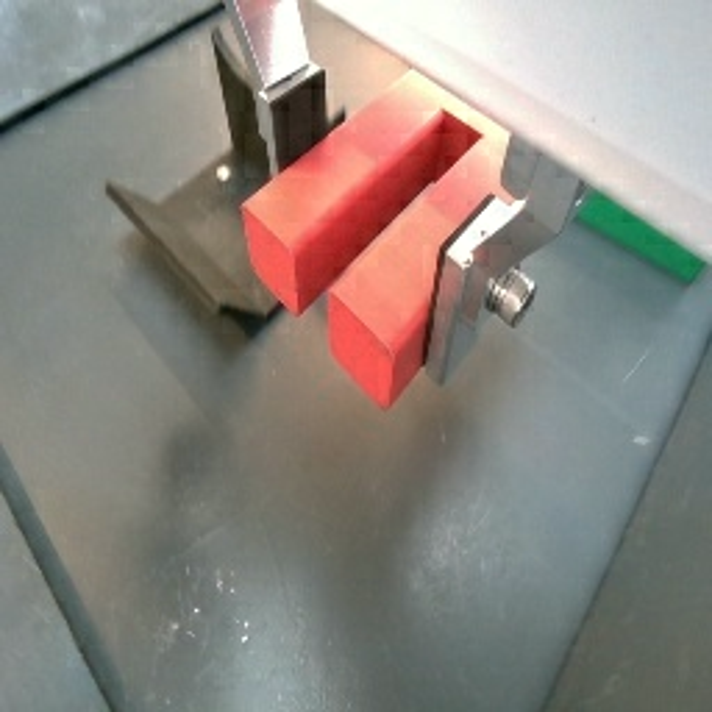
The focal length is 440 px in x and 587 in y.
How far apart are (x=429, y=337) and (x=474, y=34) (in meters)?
0.068

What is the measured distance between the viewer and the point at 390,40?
84 millimetres

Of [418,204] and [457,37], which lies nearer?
[457,37]

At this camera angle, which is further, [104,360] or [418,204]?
[104,360]

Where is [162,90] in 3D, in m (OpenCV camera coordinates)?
(-0.171, -0.184, 0.397)

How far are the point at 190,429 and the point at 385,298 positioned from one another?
0.160 metres

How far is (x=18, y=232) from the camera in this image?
316 millimetres

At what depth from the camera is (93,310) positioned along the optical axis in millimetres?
282

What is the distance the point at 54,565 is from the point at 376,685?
16.0 centimetres

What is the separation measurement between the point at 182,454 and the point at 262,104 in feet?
0.499

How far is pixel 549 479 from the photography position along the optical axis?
0.224m

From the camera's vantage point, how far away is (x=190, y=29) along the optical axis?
0.449 metres

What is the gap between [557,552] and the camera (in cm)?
20.8

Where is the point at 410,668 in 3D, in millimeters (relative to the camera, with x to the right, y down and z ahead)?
(27, 102, 188)

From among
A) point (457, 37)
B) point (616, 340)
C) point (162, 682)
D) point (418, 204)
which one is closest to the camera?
point (457, 37)

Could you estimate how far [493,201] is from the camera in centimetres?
11.0

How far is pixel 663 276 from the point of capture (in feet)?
0.937

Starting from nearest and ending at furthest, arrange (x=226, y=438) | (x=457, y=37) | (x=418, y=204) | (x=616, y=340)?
(x=457, y=37) < (x=418, y=204) < (x=226, y=438) < (x=616, y=340)

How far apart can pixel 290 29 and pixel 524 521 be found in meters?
0.192

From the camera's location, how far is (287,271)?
0.452 feet

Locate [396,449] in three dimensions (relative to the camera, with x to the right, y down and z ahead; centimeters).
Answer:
(2.6, 3.8, 23.4)

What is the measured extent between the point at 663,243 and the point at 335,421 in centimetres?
23.2

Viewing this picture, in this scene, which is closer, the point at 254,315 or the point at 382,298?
the point at 382,298
